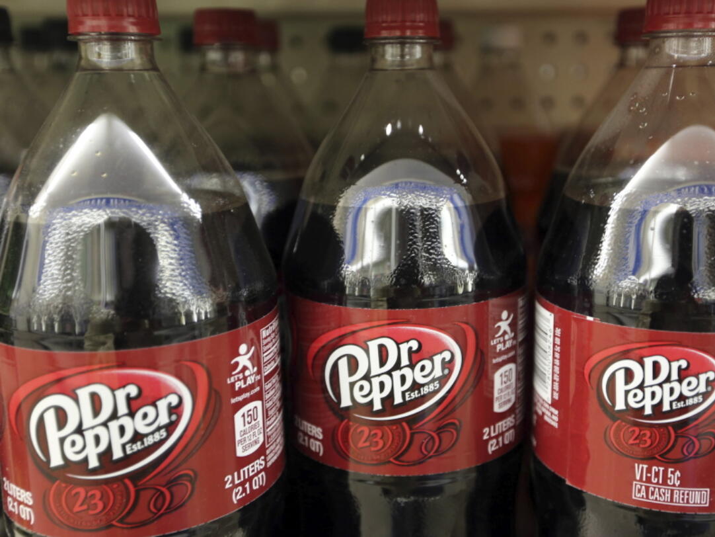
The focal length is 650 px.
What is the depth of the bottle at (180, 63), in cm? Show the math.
Opposite edges: (191, 28), (172, 87)
True span ~ 3.9 cm
Span in the image = sqrt((191 - 172)**2 + (87 - 28)**2) = 62 px
Distance from the camera = focal length * true span / span in the image = 650 * 3.9 / 62 = 40.9 cm
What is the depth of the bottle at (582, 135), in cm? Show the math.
Opposite edges: (641, 7), (540, 241)
True span ~ 14.7 cm
Span in the image = sqrt((641 - 540)**2 + (241 - 7)**2) = 255 px
Distance from the camera = focal length * true span / span in the image = 650 * 14.7 / 255 = 37.5 cm
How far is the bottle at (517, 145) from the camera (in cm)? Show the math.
Opposite edges: (503, 24), (529, 241)
True span ~ 14.5 cm
Span in the image = sqrt((529 - 503)**2 + (241 - 24)**2) = 219 px
Distance from the camera = focal length * true span / span in the image = 650 * 14.5 / 219 = 43.0 cm
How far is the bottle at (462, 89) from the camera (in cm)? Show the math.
Opposite edges: (444, 18), (498, 161)
True span ~ 9.5 cm
Span in the image = sqrt((498 - 444)**2 + (161 - 18)**2) = 153 px
Distance from the camera = focal length * true span / span in the image = 650 * 9.5 / 153 = 40.4 cm
